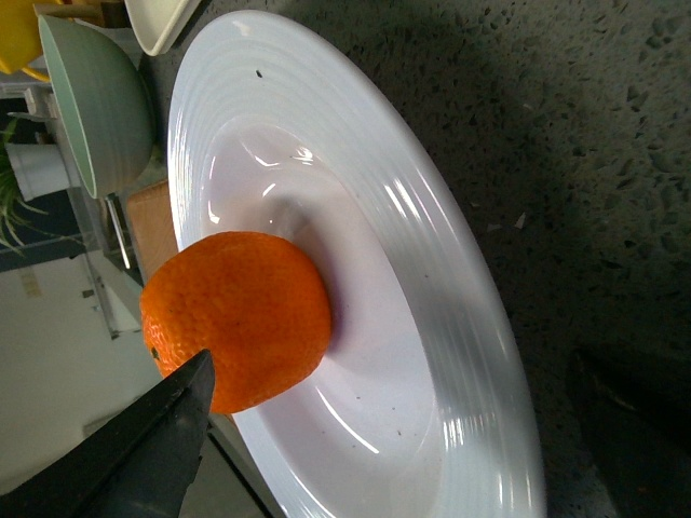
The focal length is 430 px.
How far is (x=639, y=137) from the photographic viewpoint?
0.079m

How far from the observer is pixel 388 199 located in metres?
0.092

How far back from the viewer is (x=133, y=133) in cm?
31.3

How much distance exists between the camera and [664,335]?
85mm

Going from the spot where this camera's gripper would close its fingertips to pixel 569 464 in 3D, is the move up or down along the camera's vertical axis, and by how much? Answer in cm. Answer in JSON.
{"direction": "down", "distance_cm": 3.1}

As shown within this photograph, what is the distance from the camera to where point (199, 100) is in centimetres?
16.9

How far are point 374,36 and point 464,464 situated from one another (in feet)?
0.391

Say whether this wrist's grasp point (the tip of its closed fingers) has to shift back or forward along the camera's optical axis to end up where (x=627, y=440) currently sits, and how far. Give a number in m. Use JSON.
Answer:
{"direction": "back", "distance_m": 0.019}

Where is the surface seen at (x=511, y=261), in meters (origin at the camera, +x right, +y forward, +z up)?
(0.043, 0.110, 0.001)

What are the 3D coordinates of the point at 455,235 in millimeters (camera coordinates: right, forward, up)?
(20, 79, 5)

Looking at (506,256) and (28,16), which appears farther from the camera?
(28,16)

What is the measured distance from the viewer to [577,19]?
81mm

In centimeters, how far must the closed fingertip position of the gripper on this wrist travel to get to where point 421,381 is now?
5.5

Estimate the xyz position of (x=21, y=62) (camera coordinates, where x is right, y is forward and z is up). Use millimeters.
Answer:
(-264, 346, 164)

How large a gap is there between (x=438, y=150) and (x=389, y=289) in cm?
5.2

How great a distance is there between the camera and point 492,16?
0.094 metres

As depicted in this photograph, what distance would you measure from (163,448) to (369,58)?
0.379 ft

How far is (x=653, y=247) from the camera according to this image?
82 millimetres

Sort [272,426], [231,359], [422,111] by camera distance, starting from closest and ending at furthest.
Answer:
[422,111] < [231,359] < [272,426]

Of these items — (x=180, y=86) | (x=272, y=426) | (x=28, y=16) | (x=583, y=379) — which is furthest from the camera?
(x=28, y=16)

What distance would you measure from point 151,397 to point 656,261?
0.100 m

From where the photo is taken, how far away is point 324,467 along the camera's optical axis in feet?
0.649

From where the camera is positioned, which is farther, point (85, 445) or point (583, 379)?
point (583, 379)

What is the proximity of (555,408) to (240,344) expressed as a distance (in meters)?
0.100

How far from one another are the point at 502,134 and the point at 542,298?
0.135ft

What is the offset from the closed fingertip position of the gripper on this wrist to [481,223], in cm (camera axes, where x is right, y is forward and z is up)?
(2.8, 1.4, 3.3)

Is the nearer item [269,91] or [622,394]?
[622,394]
